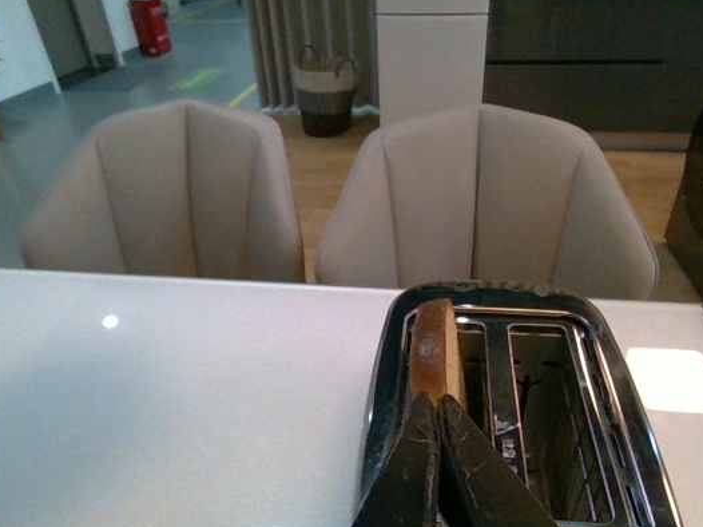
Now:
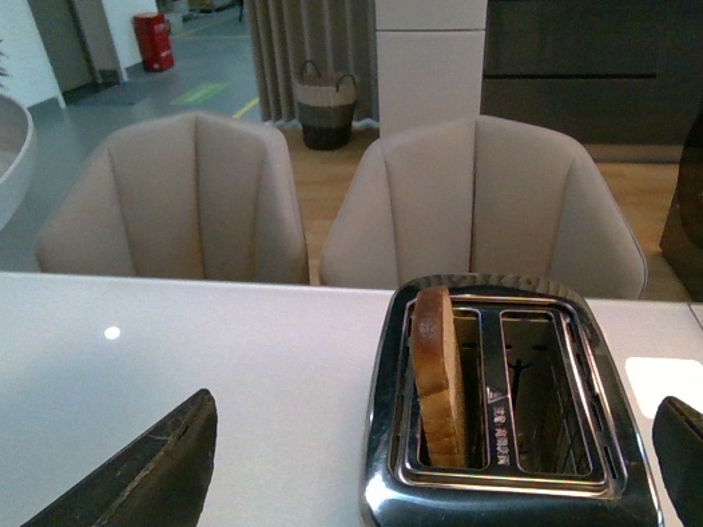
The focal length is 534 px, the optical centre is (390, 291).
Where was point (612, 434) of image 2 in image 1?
[635, 471]
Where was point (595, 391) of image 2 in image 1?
[614, 419]
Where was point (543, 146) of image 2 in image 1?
[550, 137]
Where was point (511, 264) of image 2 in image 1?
[515, 260]
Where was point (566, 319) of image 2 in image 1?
[580, 333]
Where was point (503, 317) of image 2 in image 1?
[511, 331]
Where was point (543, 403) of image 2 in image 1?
[553, 422]
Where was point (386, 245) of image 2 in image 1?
[386, 240]
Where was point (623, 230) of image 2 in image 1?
[633, 226]
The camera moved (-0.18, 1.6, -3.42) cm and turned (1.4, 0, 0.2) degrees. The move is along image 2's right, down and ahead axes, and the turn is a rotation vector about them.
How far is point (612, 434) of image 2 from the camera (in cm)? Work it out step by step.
Match in image 1: (635, 471)
Lens distortion: small
With the camera's turn undone = (635, 471) rotated by (-1.4, 0, -0.2) degrees = (638, 485)
Parallax in y = 485 - 434 = 51 px
Pixels from centre = 485 - 291 = 194 px
Depth = (focal length * move down - pixels from centre * move ahead) / parallax = (534 * 1.6 - 194 * (-3.42)) / 51 = (854.4 - (-663.48)) / 51 = 1517.88 / 51 = 29.8 cm
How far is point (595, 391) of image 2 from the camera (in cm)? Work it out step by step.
Match in image 1: (614, 419)
Lens distortion: small
With the camera's turn undone = (614, 419) rotated by (-1.4, 0, -0.2) degrees = (616, 432)
Parallax in y = 432 - 391 = 41 px
Pixels from centre = 432 - 291 = 141 px
Depth = (focal length * move down - pixels from centre * move ahead) / parallax = (534 * 1.6 - 141 * (-3.42)) / 41 = (854.4 - (-482.22)) / 41 = 1336.62 / 41 = 32.6 cm
